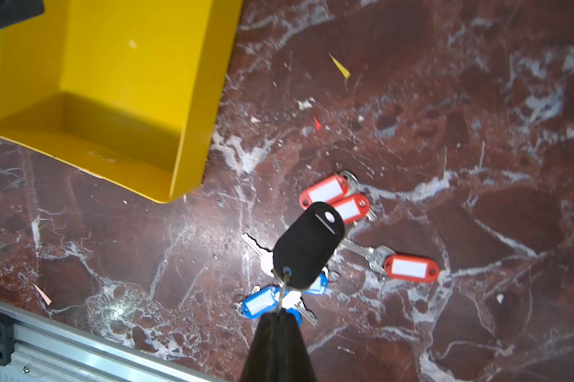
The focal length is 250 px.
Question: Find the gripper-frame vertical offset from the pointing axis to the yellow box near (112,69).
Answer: up: 0.065 m

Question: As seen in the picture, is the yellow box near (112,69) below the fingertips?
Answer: no

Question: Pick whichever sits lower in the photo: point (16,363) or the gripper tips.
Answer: point (16,363)

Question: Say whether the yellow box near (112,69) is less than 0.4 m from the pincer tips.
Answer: yes

